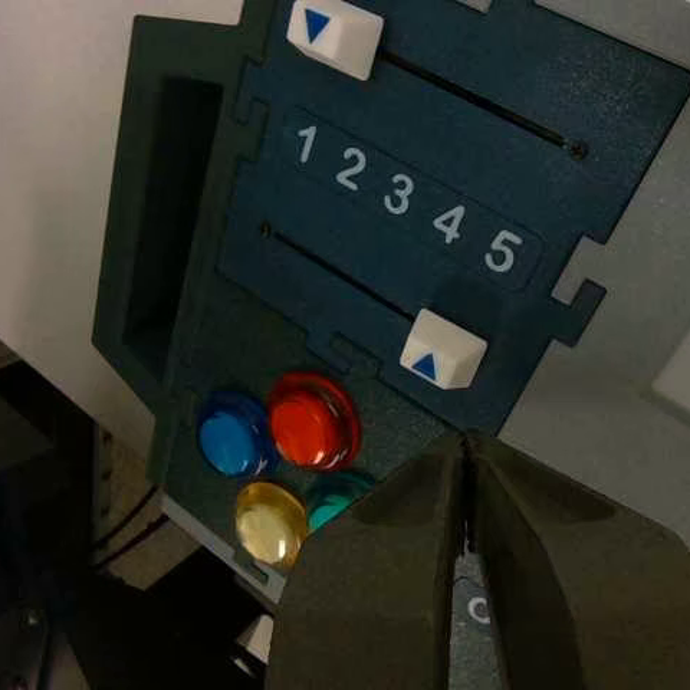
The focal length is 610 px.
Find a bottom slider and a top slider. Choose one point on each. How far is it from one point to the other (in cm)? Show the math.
Bottom slider: pixel (442, 350), depth ≈ 14.6 cm
Top slider: pixel (334, 36), depth ≈ 13.3 cm
Offset in the image plane ≈ 7.3 cm
Depth offset = 14.6 − 13.3 = 1.3 cm
Straight-line distance = √(offset in the image plane² + depth offset²) = √(7.3² + 1.3²) = 7.4 cm
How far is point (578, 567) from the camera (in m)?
0.076
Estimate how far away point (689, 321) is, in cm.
13.3
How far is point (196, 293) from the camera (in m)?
0.195
